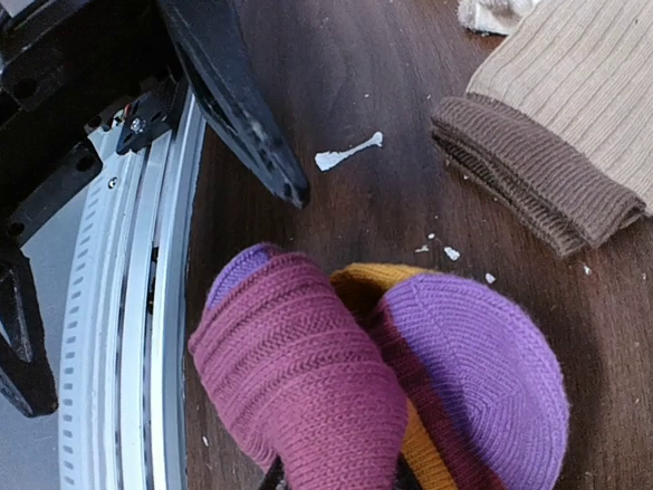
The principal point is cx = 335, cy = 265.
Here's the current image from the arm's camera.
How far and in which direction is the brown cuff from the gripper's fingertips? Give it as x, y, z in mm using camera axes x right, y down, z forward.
(56, -74, -6)
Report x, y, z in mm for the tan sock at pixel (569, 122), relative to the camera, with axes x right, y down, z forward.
(70, -43, 93)
